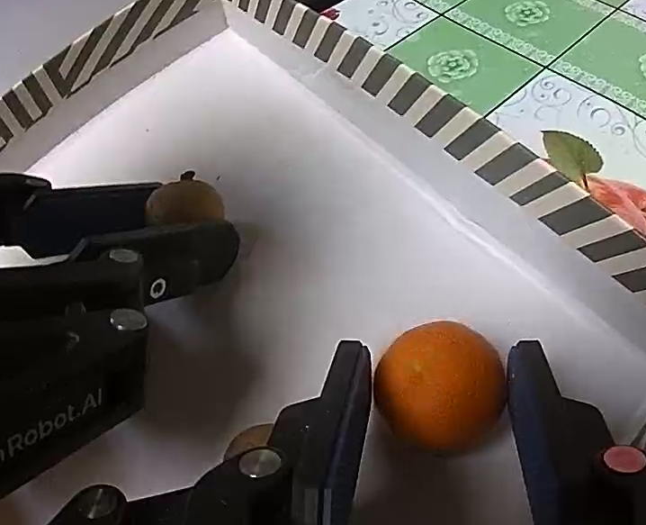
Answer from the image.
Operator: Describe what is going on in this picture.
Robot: Black robot grippers are working inside a shallow white box with a striped rim. One has its two jaws on either side of an orange, while another at the left holds a small round brownish fruit, and part of another round brownish object shows near the bottom. Beyond the box is a surface with a green and white patterned covering decorated with flowers and a leaf.
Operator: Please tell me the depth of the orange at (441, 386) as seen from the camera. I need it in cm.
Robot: 10.9
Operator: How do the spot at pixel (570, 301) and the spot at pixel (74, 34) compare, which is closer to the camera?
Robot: spot at pixel (570, 301)
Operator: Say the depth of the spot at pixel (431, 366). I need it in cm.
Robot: 11.1
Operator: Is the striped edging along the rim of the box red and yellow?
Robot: No, the stripes on the rim are dark grey and cream.
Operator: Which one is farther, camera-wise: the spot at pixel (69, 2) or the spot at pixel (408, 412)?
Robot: spot at pixel (69, 2)
